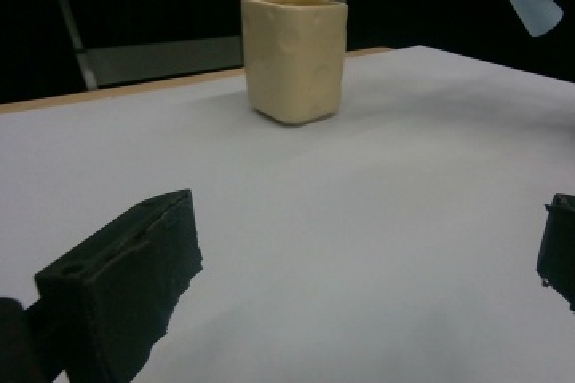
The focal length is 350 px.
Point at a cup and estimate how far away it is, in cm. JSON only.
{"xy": [294, 32], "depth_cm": 30.5}
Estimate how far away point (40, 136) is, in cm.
31.2
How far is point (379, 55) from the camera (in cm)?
64.0
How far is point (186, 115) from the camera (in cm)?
36.7
